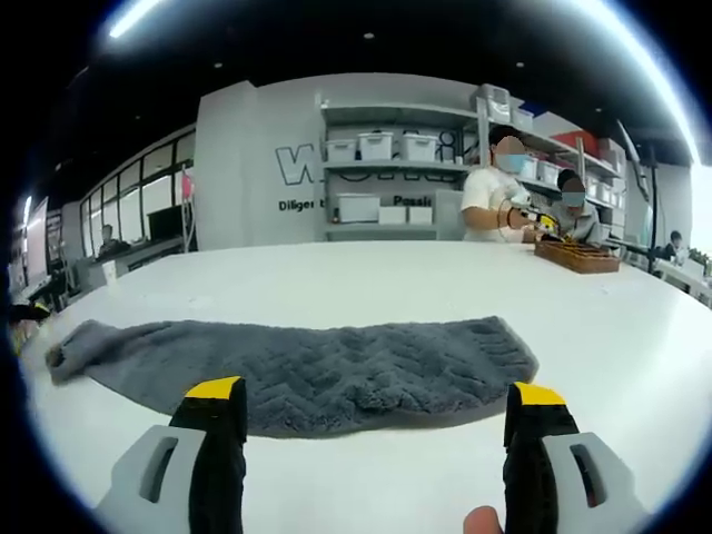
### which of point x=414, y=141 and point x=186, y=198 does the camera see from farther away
Point x=186, y=198

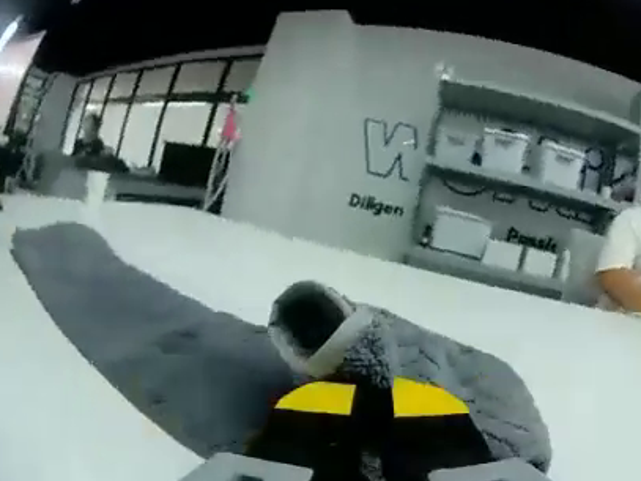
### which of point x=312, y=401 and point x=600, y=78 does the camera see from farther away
Point x=600, y=78

